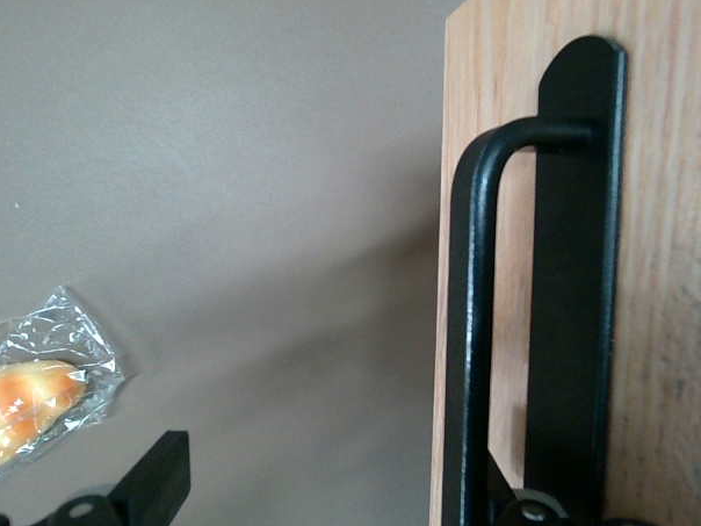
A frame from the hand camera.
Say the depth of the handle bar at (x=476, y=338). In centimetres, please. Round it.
Roughly 10 centimetres.

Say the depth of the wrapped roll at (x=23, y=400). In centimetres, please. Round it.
Roughly 28 centimetres.

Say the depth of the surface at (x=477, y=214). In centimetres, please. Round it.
Roughly 10 centimetres.

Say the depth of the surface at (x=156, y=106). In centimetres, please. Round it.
Roughly 30 centimetres.

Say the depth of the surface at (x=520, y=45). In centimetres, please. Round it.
Roughly 13 centimetres.

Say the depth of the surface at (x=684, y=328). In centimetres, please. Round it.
Roughly 9 centimetres.

